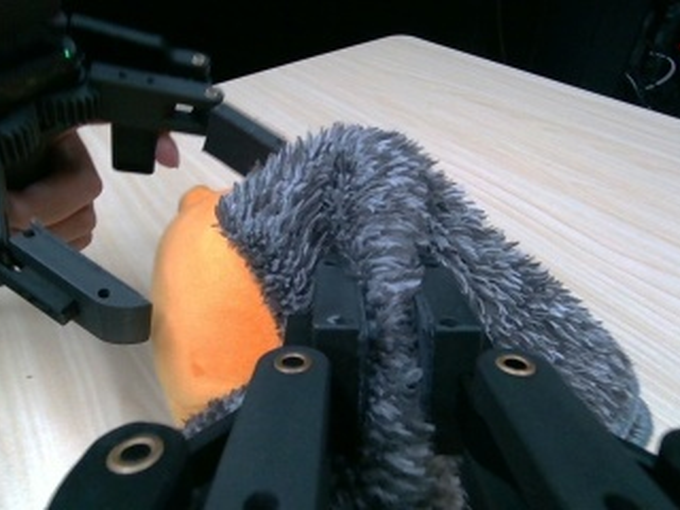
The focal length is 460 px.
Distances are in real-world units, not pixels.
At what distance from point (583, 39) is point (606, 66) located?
0.355 ft

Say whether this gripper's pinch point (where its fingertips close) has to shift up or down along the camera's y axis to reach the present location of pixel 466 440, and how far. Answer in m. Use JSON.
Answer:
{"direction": "down", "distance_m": 0.022}

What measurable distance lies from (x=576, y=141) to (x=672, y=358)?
0.242 m

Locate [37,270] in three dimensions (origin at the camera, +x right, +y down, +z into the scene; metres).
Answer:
(-0.082, 0.004, 0.123)

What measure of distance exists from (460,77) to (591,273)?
0.337m

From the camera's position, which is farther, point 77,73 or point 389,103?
point 389,103

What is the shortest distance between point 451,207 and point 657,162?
0.361 m

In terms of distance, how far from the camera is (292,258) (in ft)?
0.336

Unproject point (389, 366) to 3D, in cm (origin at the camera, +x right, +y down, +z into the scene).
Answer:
(0.9, 1.9, 8.1)

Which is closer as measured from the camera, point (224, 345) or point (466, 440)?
point (466, 440)

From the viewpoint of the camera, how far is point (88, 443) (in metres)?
0.212

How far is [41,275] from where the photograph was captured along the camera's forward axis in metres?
0.123

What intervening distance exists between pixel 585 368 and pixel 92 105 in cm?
18.4

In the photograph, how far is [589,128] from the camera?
1.441ft

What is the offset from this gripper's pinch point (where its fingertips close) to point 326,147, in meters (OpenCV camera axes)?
(-0.011, -0.037, 0.020)

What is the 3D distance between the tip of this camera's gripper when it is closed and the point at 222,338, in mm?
44

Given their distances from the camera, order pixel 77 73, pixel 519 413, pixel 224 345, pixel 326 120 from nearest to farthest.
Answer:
pixel 519 413, pixel 224 345, pixel 77 73, pixel 326 120

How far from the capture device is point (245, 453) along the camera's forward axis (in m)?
0.052

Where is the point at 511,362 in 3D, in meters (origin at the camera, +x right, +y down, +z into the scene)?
(0.026, 0.016, 0.070)

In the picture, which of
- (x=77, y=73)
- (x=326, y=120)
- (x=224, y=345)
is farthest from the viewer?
(x=326, y=120)

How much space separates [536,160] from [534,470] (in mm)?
390

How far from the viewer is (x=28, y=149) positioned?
0.538 feet

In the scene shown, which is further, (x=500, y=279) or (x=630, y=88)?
(x=630, y=88)

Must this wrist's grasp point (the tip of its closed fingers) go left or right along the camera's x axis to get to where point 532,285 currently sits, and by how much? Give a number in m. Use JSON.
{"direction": "right", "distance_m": 0.038}

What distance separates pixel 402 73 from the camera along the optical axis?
563 millimetres

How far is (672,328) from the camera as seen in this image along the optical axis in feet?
0.841

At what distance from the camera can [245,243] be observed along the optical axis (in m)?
0.110
